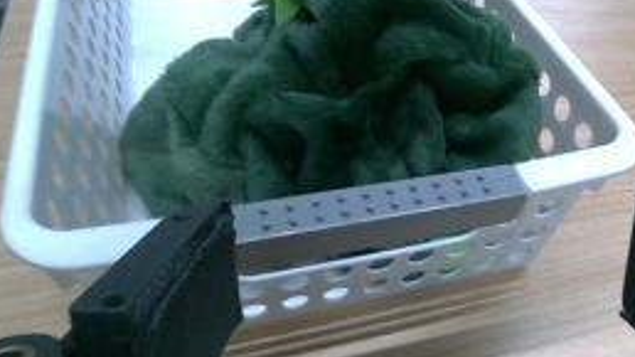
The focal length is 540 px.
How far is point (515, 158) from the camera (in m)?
0.183
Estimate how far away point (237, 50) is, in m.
0.213
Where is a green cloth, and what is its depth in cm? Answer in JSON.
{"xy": [375, 92], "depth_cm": 19.4}
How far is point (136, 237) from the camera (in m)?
0.123
